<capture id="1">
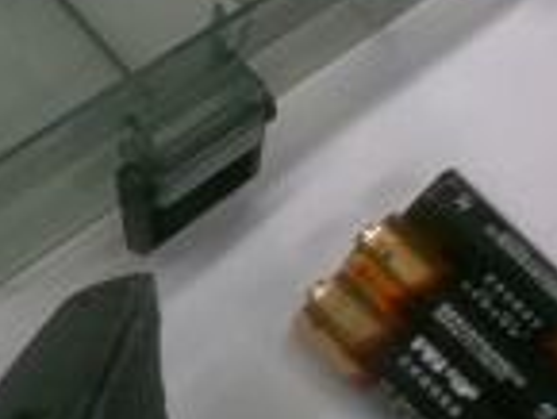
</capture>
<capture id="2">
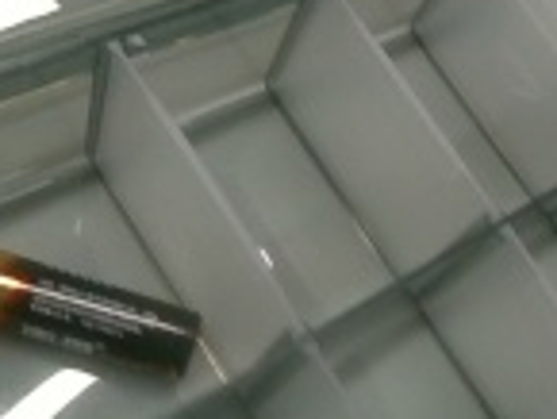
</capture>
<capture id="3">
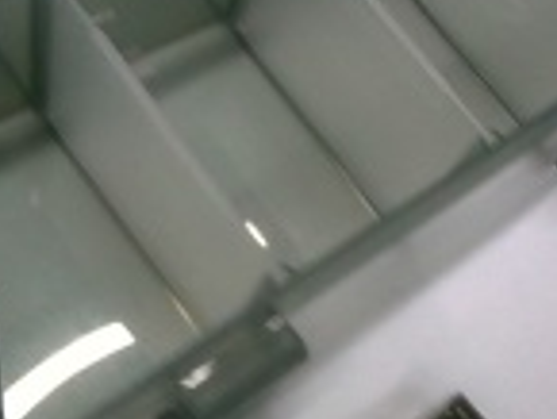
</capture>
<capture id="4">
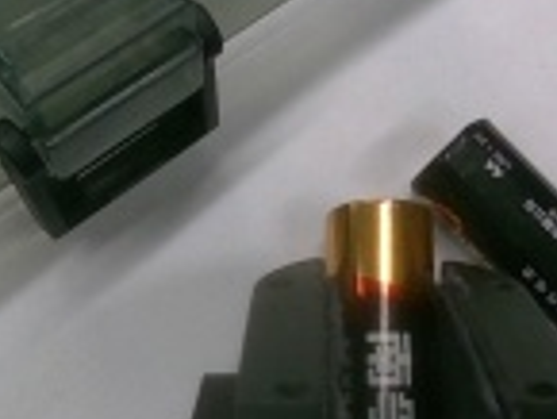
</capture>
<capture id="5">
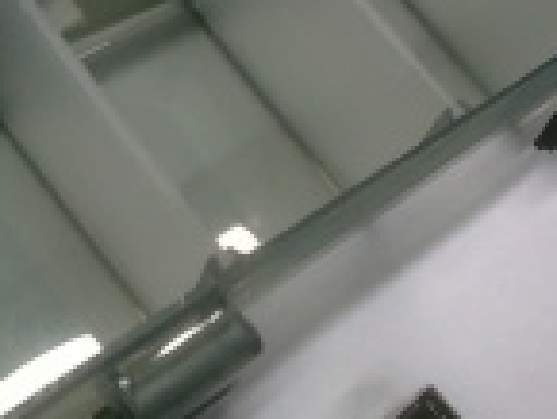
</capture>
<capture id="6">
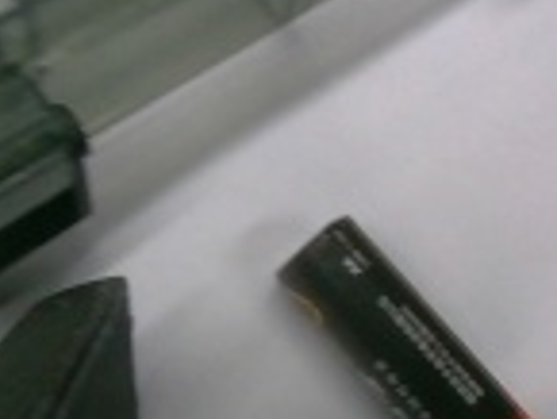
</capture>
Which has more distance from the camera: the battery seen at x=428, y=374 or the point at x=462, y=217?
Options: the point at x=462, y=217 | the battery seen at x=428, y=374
the point at x=462, y=217
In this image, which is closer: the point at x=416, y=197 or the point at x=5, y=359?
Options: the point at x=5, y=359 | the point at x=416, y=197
the point at x=5, y=359
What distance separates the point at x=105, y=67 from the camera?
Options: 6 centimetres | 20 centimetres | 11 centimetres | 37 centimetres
11 centimetres
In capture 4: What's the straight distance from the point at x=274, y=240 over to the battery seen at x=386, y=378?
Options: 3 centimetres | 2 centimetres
3 centimetres
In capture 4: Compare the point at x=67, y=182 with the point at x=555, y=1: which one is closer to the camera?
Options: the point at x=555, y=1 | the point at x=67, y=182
the point at x=67, y=182
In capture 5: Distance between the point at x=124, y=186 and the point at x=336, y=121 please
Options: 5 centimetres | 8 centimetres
5 centimetres
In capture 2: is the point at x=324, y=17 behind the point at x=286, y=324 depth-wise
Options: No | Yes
Yes
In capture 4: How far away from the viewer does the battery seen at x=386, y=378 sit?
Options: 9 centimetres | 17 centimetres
9 centimetres
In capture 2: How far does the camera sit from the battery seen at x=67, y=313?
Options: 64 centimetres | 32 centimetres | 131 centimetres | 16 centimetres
16 centimetres
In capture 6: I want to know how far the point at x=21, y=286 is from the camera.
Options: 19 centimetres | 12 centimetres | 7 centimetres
12 centimetres
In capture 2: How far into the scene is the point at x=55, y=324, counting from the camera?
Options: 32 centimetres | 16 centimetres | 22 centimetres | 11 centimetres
16 centimetres
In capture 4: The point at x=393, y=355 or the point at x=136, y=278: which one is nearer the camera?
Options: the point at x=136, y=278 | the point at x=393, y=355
the point at x=393, y=355
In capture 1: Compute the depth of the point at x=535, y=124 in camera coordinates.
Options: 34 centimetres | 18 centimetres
18 centimetres
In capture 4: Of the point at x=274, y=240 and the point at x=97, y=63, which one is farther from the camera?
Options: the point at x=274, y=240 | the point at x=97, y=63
the point at x=274, y=240
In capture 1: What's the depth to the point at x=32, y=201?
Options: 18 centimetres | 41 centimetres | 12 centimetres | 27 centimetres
12 centimetres
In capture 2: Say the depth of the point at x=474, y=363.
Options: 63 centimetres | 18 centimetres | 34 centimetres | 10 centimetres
18 centimetres
